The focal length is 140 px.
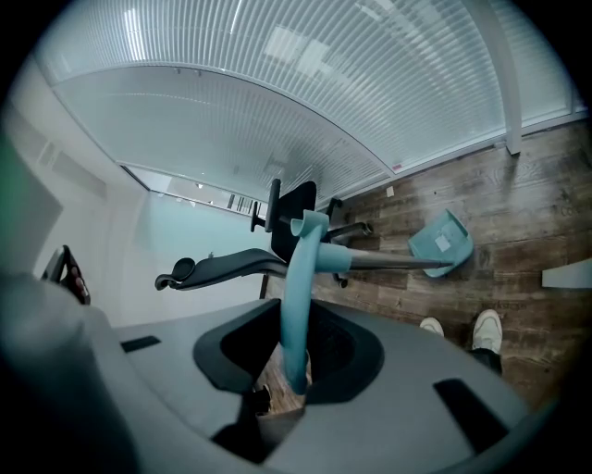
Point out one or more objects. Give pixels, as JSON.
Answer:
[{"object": "teal handle", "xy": [299, 277]}, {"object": "pan", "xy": [442, 243]}]

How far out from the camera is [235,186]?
1188 millimetres

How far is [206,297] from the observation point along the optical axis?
175.8 cm

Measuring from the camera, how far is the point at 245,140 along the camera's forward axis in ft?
2.182

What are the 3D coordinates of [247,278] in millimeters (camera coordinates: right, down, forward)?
(-762, 728, 2060)

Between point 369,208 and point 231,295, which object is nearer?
point 369,208

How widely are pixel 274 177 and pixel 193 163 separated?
65.2 cm

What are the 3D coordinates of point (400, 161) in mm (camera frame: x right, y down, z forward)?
(548, -367, 588)

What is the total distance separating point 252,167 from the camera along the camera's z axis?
0.898 meters

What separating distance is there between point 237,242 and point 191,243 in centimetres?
67.7

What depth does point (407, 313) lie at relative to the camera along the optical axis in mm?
471

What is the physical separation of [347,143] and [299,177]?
16.87 inches

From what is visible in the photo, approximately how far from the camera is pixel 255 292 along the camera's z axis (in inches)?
82.02

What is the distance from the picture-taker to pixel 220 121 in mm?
543

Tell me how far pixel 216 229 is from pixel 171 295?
1230mm

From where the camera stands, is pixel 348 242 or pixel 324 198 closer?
pixel 348 242

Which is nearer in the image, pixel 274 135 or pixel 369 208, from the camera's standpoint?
pixel 274 135

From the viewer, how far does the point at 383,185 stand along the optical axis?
76.7cm
